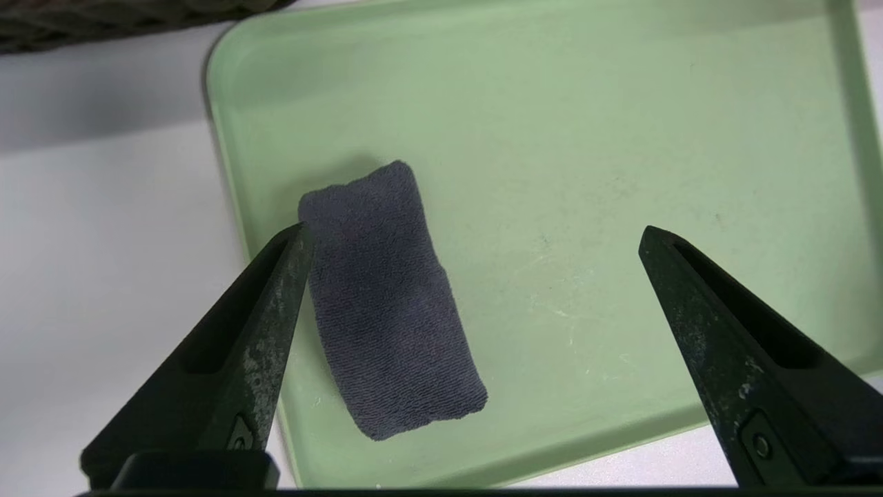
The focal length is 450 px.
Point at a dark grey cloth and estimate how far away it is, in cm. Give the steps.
Location: (388, 319)
Edges: (342, 185), (423, 425)
Size in pixels = √((423 - 342)² + (425 - 185)²) = 253 px
Actual size ≈ 11.5 cm
Distance from the camera = focal length × actual size / size in pixels = 450 × 11.5 / 253 = 20.5 cm
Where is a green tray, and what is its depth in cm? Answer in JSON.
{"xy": [590, 119], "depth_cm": 26.1}
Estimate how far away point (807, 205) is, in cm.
28.0
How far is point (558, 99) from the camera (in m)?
0.259
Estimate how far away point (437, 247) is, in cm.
24.7
